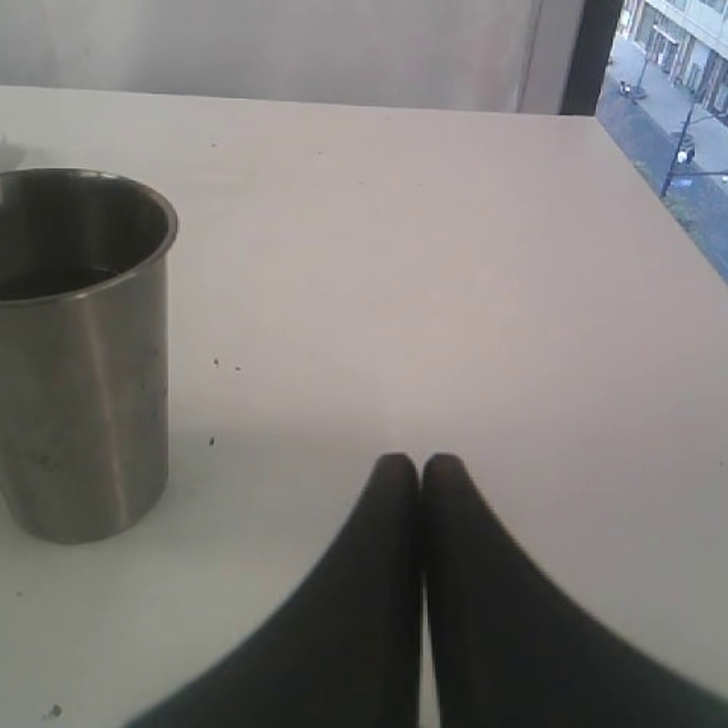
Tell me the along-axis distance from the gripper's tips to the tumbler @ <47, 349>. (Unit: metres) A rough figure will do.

0.12 m.

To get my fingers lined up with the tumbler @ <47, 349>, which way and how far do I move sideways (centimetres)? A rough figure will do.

Left: 11 cm.

